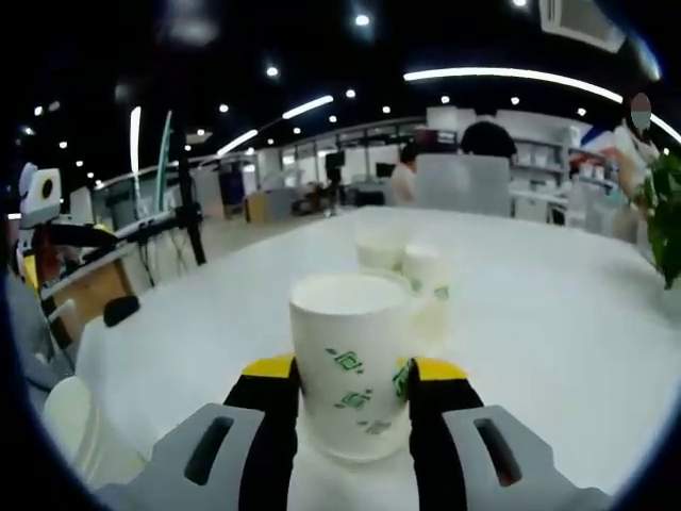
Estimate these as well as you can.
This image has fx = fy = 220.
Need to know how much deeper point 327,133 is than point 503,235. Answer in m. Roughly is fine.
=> 4.6 m farther.
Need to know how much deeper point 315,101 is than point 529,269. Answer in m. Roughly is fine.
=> 3.2 m farther.
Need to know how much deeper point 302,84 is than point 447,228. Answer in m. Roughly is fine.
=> 2.5 m farther.
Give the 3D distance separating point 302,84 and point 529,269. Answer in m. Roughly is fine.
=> Around 4.4 m, point to point.
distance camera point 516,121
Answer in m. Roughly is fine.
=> I'd say 3.0 m.
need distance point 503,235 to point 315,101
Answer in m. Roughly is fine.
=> Roughly 4.4 m.
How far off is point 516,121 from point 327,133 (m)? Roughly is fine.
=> ~4.5 m
